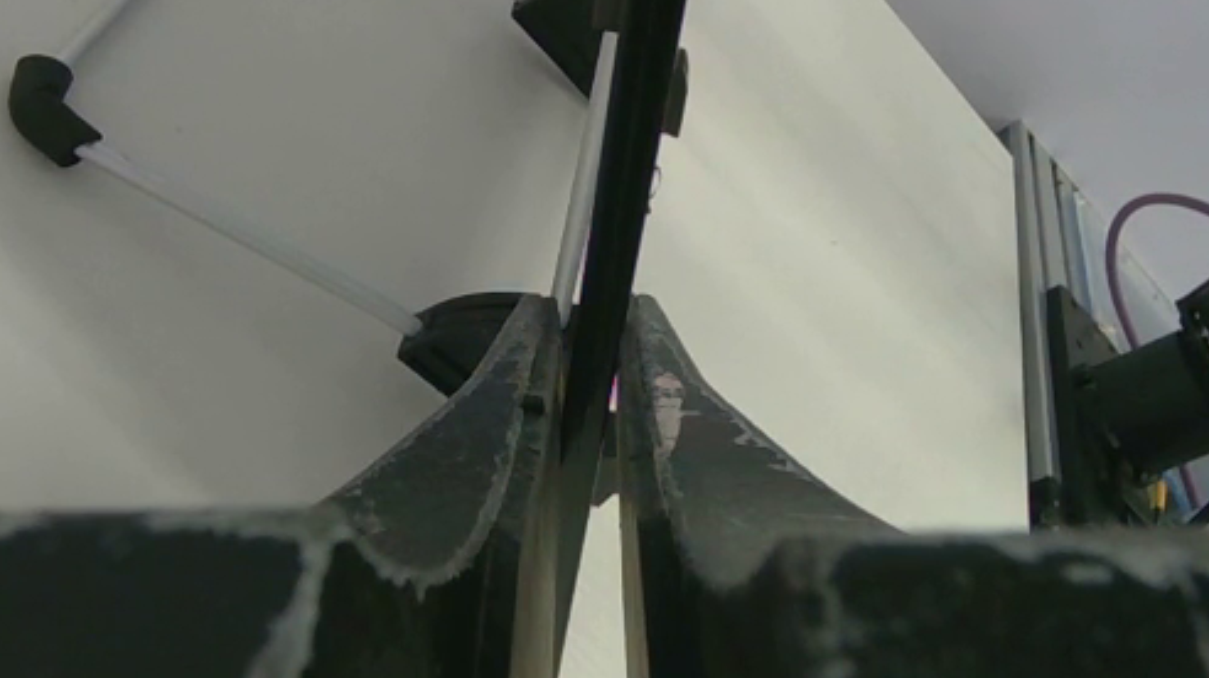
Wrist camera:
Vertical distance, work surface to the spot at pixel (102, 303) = 0.0 centimeters
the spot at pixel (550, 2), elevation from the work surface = 2.0 centimeters
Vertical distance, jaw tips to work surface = 10.3 centimeters
